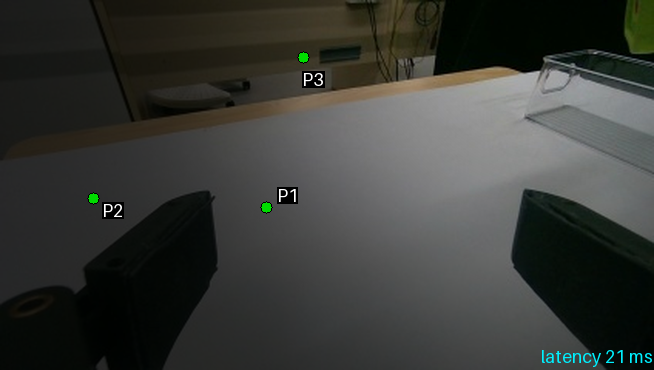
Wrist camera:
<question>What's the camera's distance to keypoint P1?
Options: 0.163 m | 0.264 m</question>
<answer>0.264 m</answer>
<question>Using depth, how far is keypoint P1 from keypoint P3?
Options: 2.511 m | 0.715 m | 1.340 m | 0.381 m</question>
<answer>1.340 m</answer>
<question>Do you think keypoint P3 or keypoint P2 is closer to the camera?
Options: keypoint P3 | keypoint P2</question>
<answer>keypoint P2</answer>
